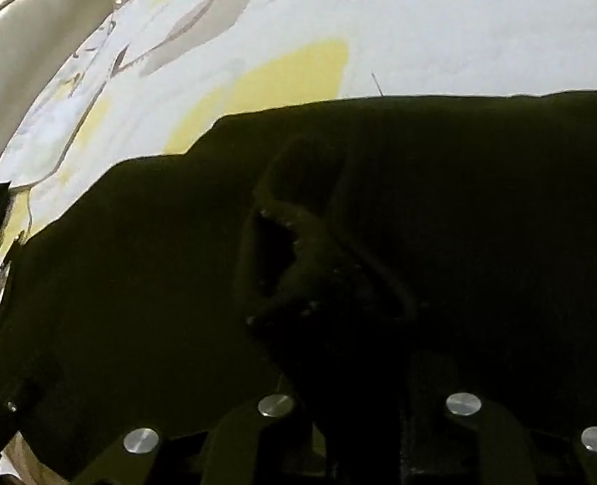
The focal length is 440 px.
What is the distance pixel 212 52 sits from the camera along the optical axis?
1.379 ft

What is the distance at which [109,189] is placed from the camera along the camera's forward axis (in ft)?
0.93

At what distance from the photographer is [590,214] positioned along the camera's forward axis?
11.0 centimetres

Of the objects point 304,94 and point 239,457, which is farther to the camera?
point 304,94

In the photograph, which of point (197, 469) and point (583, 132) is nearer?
point (197, 469)

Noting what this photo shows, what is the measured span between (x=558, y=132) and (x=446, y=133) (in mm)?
41

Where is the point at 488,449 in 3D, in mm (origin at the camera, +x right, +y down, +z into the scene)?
(30, 35, 61)

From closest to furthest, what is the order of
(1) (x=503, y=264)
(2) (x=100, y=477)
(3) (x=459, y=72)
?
(2) (x=100, y=477) < (1) (x=503, y=264) < (3) (x=459, y=72)

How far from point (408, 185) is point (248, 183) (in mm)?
93

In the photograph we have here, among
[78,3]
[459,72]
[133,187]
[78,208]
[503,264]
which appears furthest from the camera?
[78,3]

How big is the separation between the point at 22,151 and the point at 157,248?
0.70m

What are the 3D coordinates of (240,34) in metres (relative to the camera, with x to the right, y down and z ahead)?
(-0.066, -0.210, 0.406)

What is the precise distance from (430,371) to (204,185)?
0.569ft

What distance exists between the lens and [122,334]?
228mm

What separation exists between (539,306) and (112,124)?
51.3 centimetres

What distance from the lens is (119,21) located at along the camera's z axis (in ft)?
2.95

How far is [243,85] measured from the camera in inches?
13.31

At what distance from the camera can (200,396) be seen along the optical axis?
18.0cm

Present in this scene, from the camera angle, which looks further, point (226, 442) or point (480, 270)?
point (480, 270)

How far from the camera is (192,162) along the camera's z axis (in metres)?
0.24

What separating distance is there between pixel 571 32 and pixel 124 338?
11.72 inches

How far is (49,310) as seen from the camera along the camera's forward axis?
0.30 m

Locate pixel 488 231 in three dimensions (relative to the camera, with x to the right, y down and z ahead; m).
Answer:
(0.059, -0.003, 0.126)
